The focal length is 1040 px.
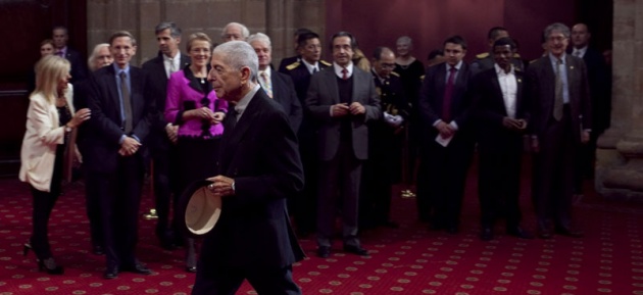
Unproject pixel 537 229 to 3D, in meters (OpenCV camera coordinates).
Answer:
(1.64, 0.62, 7.85)

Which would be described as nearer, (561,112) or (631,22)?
(561,112)

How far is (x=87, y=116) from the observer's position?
622 centimetres

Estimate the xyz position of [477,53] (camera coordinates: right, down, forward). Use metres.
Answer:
(2.15, -1.30, 14.30)

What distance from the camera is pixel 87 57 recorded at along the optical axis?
11.1 m

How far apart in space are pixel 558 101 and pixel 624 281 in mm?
1765

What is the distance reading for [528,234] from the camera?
7.78 metres

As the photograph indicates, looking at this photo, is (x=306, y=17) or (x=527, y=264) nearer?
(x=527, y=264)

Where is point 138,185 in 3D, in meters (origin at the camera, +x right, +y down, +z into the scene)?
(-1.14, 0.23, 6.43)

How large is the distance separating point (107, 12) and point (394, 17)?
15.9 ft

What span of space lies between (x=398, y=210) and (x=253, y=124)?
523 cm

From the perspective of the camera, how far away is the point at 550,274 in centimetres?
650

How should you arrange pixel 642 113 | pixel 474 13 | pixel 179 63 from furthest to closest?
pixel 474 13
pixel 642 113
pixel 179 63

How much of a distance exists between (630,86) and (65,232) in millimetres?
5114

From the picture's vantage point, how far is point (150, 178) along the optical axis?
403 inches

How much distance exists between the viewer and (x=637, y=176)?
9.27 metres

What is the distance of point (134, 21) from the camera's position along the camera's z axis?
10781 millimetres

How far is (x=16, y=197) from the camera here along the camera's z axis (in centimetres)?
941

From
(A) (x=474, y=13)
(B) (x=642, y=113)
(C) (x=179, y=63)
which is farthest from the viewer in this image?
(A) (x=474, y=13)

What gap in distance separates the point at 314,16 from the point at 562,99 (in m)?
3.73

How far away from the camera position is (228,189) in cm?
378

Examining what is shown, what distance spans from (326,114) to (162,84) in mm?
1323

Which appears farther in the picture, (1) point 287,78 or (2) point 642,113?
(2) point 642,113
